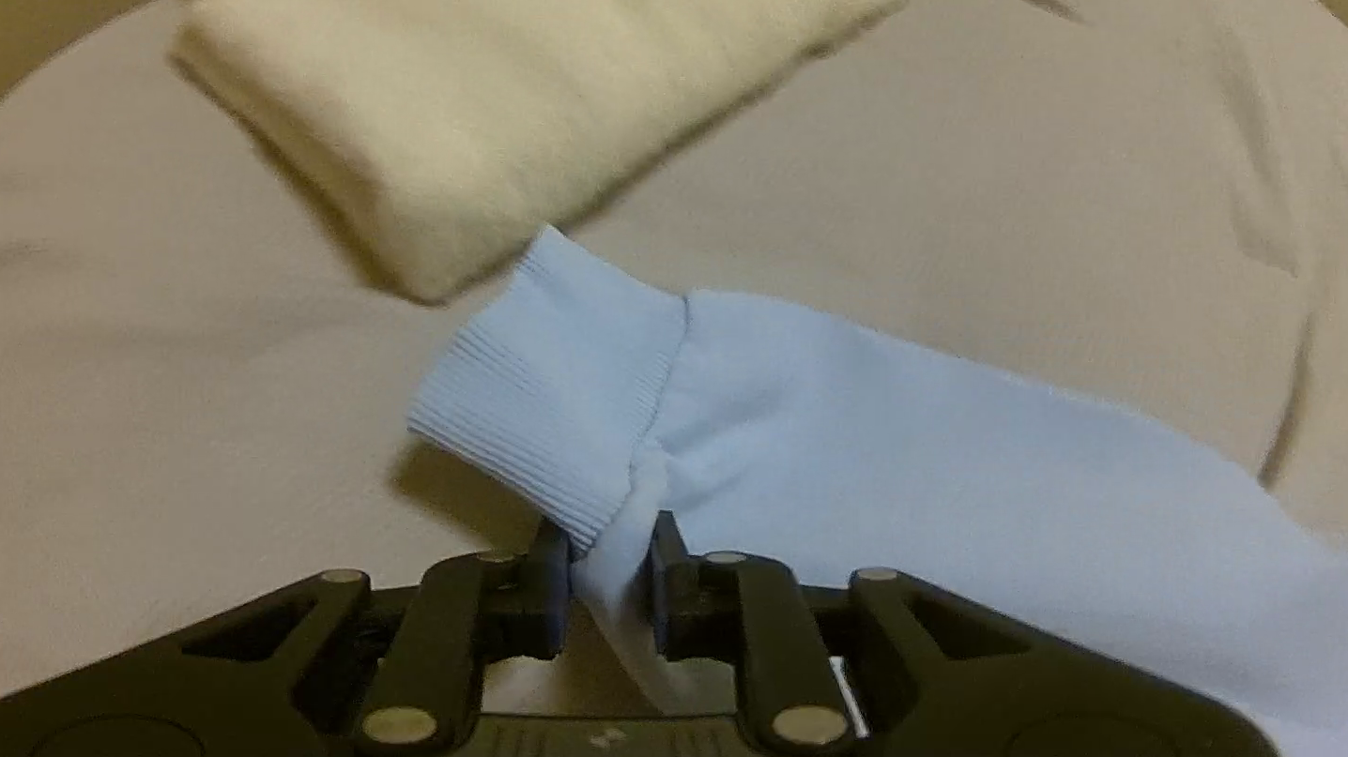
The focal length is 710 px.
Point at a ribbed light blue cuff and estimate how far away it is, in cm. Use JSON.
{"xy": [548, 386], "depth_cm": 14.9}
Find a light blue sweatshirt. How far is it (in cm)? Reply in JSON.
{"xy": [814, 441], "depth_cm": 17.2}
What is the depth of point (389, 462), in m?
0.174
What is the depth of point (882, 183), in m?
0.237
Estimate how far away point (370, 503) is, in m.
0.169
